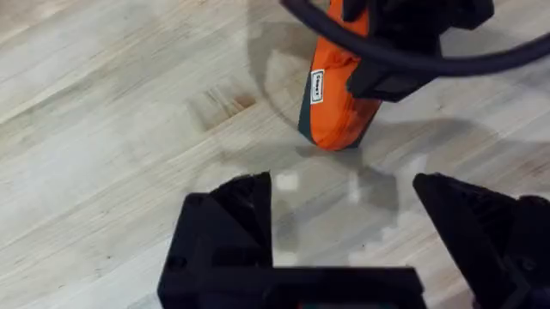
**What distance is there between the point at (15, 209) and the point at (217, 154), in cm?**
The Euclidean distance from the point at (15, 209) to the point at (217, 154) measures 26 cm.

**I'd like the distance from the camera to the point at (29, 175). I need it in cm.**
The estimated depth of the point at (29, 175) from the camera is 39 cm.

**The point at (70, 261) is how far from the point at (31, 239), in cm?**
The point at (70, 261) lies at a distance from the point at (31, 239) of about 6 cm.

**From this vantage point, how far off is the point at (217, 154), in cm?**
The distance from the camera to the point at (217, 154) is 39 cm.

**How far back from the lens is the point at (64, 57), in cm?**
The point at (64, 57) appears at a camera distance of 39 cm.

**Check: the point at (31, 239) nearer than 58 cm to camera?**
yes

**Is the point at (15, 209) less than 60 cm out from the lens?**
yes

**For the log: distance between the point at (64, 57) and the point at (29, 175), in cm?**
The point at (64, 57) and the point at (29, 175) are 15 cm apart.

